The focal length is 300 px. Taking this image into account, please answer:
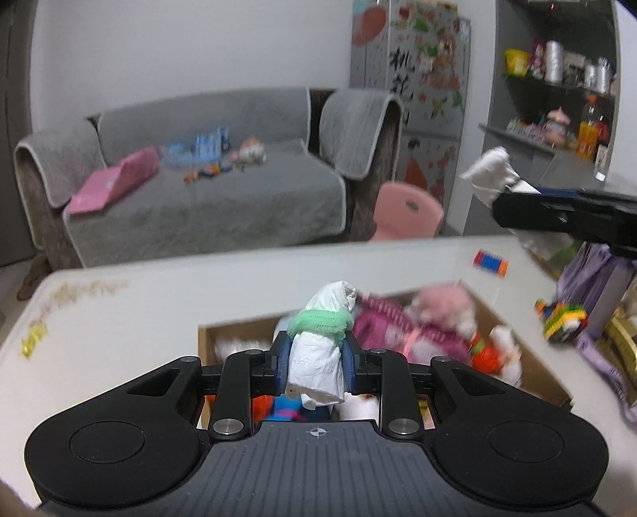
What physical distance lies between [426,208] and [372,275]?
0.447 meters

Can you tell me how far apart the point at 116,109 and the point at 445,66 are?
67.99 inches

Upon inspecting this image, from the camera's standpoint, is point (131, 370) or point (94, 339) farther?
point (94, 339)

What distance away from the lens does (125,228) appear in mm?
947

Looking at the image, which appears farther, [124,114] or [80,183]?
[124,114]

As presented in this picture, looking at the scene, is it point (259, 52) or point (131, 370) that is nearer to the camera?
point (131, 370)

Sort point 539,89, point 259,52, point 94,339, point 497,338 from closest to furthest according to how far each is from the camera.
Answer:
point 497,338
point 94,339
point 539,89
point 259,52

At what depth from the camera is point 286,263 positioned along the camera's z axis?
0.475 metres

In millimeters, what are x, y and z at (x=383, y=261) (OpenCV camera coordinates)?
(111, -17, 494)

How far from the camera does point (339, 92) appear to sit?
126.9cm

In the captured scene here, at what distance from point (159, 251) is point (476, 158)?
151.7 cm

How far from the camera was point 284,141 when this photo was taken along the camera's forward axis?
144.3cm

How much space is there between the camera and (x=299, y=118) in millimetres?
1430

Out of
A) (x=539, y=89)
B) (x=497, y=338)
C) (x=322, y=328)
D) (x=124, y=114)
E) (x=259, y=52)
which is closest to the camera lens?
(x=322, y=328)

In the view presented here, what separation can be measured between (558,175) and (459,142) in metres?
1.097

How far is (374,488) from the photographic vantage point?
4.3cm

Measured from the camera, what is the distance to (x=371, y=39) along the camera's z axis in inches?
44.88

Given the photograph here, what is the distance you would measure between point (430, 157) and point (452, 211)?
1.177 ft

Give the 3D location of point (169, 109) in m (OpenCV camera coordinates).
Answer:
(-0.768, -0.841, 1.245)

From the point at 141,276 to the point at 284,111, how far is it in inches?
50.81

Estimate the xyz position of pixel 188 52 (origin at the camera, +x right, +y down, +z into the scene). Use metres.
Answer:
(-0.694, -1.185, 1.176)

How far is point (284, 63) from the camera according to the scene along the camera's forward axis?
136.0 centimetres

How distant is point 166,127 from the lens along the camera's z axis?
126.8 centimetres
